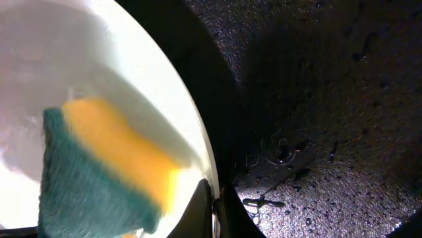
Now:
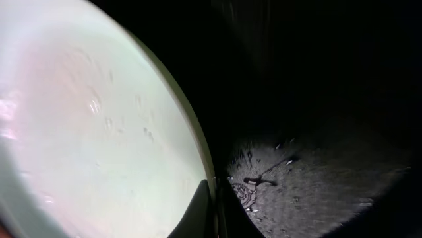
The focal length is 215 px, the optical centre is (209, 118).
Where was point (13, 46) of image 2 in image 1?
out of view
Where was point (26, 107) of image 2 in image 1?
out of view
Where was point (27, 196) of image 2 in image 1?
out of view
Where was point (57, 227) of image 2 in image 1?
out of view
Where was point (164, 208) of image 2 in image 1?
out of view
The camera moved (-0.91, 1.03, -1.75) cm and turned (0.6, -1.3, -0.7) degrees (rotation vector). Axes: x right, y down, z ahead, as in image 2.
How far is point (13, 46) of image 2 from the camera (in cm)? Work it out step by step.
Match in image 1: out of view, so can't triangulate
Depth by eye: about 11.0 cm
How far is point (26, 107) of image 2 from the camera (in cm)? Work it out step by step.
Match in image 1: out of view, so can't triangulate
Depth by eye: about 12.0 cm
